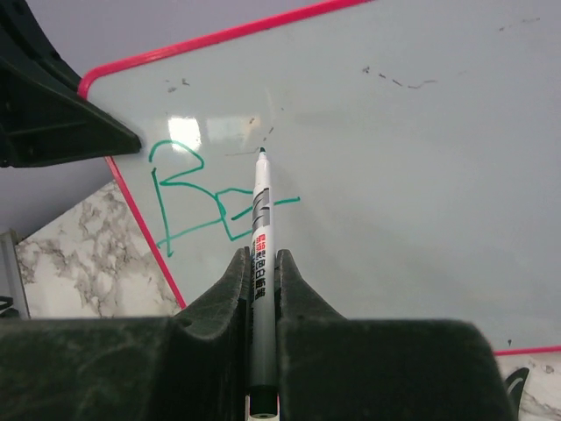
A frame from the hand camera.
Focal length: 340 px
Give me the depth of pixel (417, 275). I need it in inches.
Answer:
10.6in
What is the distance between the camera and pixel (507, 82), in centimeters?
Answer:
19.8cm
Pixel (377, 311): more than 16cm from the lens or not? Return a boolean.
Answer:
true
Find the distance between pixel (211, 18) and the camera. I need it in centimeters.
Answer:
63.8cm
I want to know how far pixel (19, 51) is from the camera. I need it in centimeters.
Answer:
20.6cm
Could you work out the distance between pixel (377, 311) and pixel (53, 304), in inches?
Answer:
18.1in
